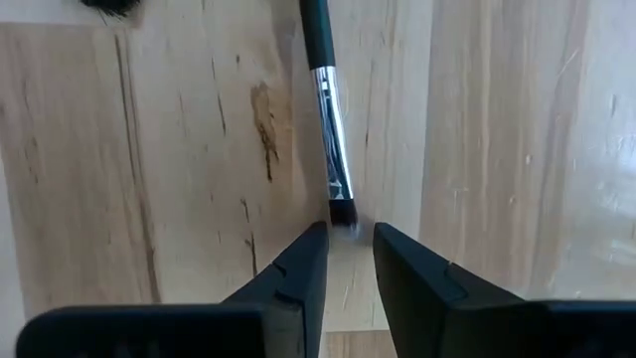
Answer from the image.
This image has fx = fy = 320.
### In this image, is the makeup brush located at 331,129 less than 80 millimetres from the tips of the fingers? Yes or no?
Yes

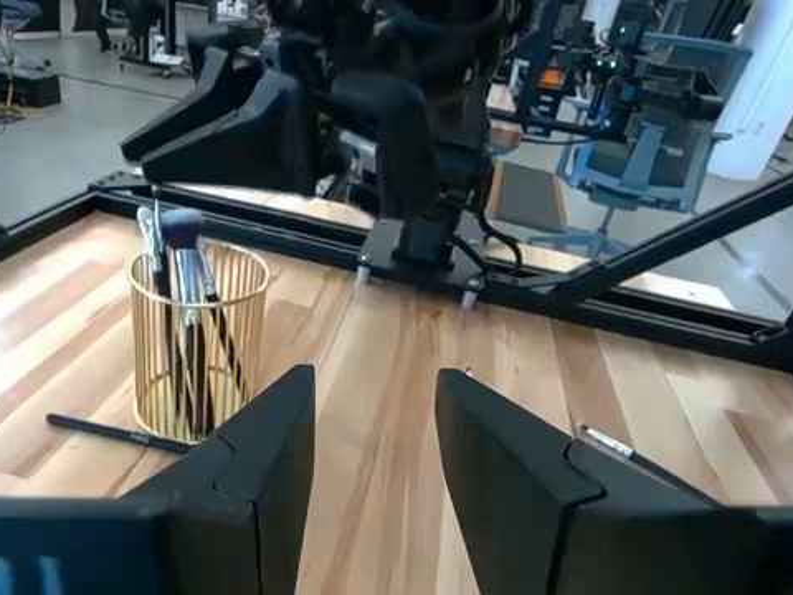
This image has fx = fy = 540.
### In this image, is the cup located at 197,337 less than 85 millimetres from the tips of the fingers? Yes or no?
No

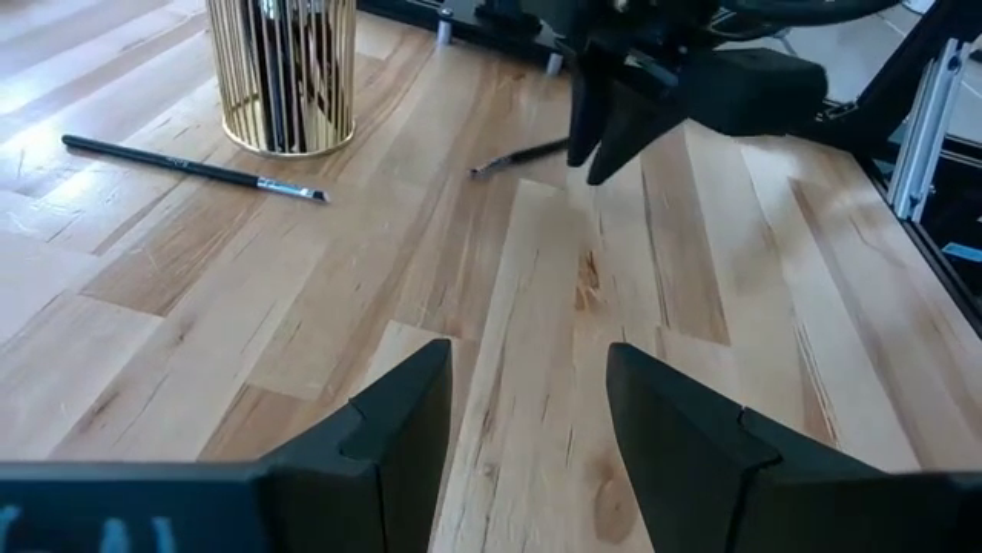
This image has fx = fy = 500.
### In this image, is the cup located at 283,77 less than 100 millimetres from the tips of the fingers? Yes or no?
No

